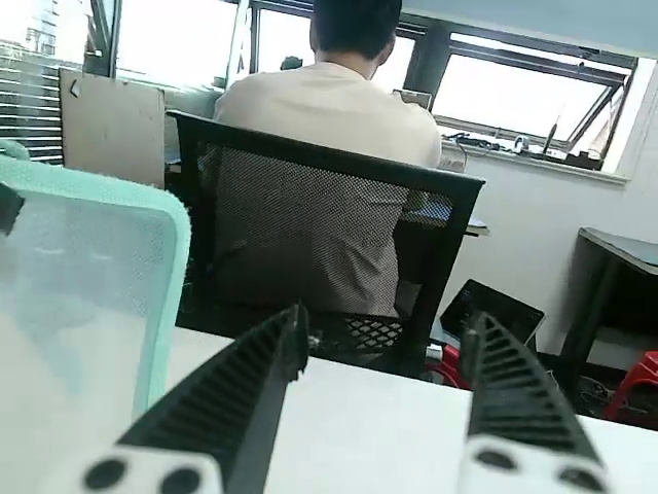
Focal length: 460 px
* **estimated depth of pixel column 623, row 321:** 1.99 m
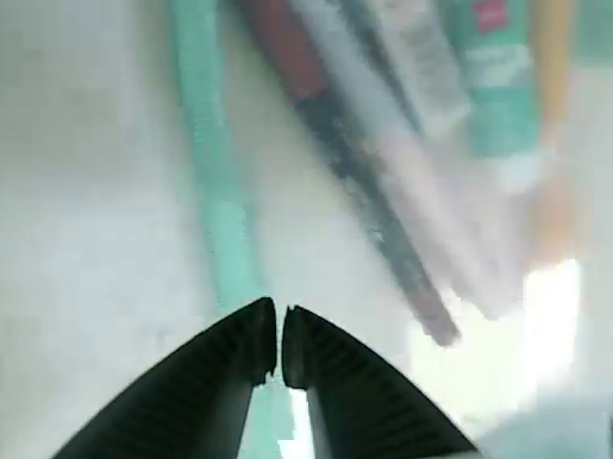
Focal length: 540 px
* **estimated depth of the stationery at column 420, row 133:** 0.17 m
